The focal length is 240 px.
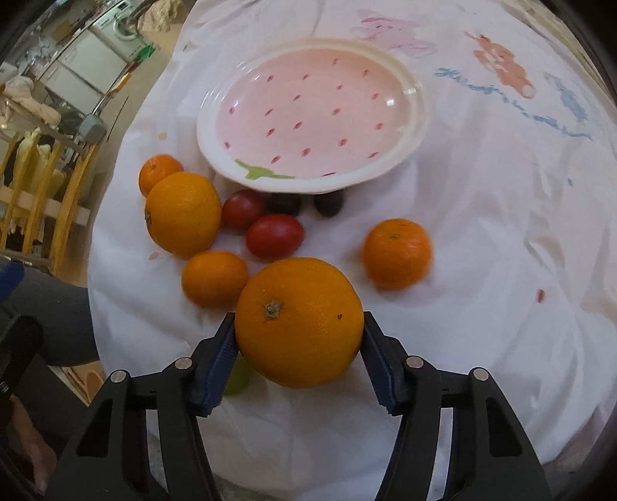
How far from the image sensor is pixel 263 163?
0.542 feet

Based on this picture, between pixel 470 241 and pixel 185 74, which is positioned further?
pixel 185 74

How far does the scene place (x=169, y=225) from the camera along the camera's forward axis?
14.2cm

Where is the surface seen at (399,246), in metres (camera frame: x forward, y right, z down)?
(0.125, 0.056, -0.006)

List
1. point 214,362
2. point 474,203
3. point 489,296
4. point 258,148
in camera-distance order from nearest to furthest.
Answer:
point 214,362
point 489,296
point 474,203
point 258,148

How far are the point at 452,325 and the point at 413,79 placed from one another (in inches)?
8.66

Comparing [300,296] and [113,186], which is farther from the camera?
[113,186]

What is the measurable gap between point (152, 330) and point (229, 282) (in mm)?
88

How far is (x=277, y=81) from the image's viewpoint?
0.203 metres

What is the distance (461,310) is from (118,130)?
1.837m

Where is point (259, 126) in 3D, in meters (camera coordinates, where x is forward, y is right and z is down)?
(0.195, -0.036, -0.120)

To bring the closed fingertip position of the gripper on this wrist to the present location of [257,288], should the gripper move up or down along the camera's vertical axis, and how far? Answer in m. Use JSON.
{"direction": "up", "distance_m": 0.022}

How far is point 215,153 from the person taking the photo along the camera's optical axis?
165 mm

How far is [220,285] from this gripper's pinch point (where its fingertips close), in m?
0.053

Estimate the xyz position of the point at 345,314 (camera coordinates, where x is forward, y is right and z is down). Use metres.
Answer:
(0.095, 0.019, 0.024)

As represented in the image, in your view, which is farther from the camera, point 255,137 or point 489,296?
point 255,137

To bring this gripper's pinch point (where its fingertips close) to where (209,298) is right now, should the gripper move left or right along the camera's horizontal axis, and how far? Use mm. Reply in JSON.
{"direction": "left", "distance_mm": 58}

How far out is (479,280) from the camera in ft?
0.398

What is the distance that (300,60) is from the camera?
198mm

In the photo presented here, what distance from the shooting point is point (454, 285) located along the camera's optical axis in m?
0.125

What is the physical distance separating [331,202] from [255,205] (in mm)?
53

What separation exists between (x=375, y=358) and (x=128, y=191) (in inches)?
10.10

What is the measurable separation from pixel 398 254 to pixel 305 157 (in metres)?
0.092

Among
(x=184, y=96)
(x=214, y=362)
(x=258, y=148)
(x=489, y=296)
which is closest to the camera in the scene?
(x=214, y=362)

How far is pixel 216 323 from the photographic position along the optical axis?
15.2cm

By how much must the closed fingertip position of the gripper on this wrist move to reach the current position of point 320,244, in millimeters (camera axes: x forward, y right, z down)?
(29, 13, -44)

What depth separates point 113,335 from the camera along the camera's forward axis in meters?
0.167
